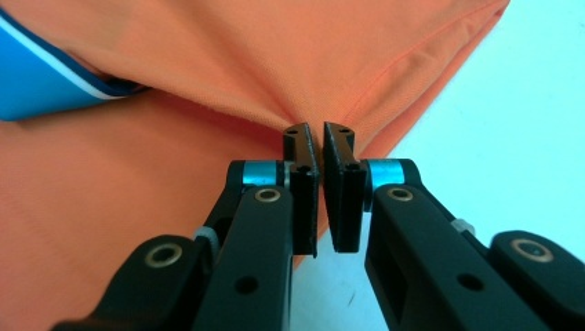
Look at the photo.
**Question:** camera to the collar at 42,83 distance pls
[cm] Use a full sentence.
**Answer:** The distance between the lens and the collar at 42,83 is 13.0 centimeters.

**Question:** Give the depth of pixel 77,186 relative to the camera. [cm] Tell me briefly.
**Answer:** Along the camera's viewing axis, pixel 77,186 is 11.8 centimeters out.

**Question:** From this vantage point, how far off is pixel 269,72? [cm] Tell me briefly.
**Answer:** Pixel 269,72 is at a depth of 15.0 centimeters.

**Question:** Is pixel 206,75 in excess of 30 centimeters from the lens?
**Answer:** No.

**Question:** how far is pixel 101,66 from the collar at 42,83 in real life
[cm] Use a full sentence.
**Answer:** Going straight from the collar at 42,83 to pixel 101,66 covers 2.6 centimeters.

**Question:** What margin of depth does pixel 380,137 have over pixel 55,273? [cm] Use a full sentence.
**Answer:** Along the depth axis, pixel 380,137 lies beyond pixel 55,273 by 4.6 centimeters.

